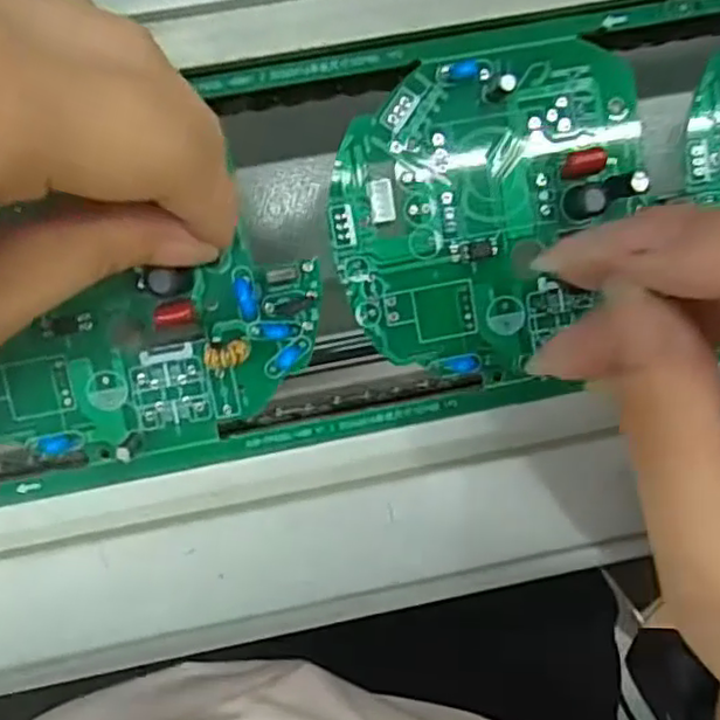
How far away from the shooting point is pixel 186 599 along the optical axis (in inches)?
7.47

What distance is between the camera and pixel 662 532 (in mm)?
147

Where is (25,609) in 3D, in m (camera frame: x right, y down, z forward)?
(-0.084, 0.062, 0.186)

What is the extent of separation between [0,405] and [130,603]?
0.197 ft

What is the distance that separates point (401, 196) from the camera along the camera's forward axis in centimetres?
19.2

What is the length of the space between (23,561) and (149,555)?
31 millimetres

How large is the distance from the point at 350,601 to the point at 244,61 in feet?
0.45

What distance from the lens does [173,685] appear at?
288mm

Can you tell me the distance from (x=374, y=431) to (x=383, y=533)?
1.03 inches

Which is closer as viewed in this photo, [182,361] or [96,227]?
[96,227]

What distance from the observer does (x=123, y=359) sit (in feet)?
0.63

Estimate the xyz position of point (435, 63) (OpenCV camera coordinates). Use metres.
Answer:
(0.019, -0.075, 0.189)

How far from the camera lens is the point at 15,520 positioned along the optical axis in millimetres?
187

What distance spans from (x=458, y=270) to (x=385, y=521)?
0.07m

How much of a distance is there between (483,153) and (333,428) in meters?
0.08

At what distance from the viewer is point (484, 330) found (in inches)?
7.83

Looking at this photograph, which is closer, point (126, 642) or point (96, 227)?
point (96, 227)

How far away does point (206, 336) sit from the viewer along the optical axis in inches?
7.55

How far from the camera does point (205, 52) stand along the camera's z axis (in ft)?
0.58

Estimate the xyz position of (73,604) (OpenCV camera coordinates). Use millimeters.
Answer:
(-72, 61, 187)

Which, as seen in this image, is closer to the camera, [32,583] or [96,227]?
[96,227]
